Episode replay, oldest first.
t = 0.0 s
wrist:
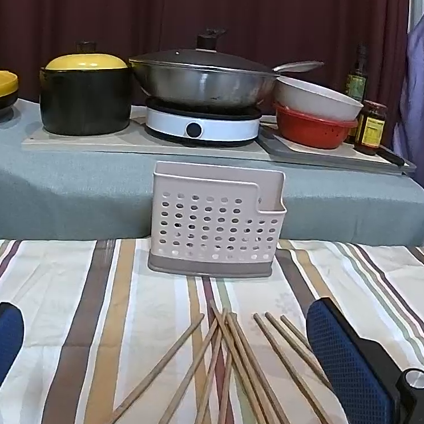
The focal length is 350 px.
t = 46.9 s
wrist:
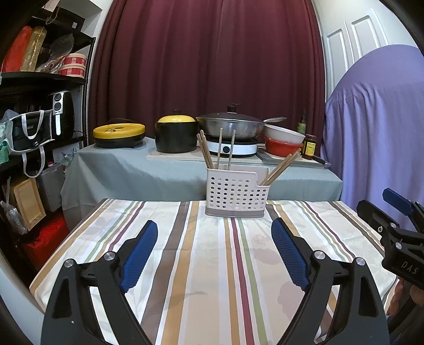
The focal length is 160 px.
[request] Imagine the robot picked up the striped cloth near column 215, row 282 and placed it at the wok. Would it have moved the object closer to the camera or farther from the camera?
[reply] farther
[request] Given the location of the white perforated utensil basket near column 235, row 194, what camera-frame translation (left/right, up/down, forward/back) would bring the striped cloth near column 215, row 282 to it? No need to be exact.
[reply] right: 0.06 m, up: 0.15 m, forward: 0.20 m
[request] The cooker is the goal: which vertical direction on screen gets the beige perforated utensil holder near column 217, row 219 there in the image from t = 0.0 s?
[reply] up
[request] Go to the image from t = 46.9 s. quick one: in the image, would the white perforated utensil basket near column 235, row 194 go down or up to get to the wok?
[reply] up
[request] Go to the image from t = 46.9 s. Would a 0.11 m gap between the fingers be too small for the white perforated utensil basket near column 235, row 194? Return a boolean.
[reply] true
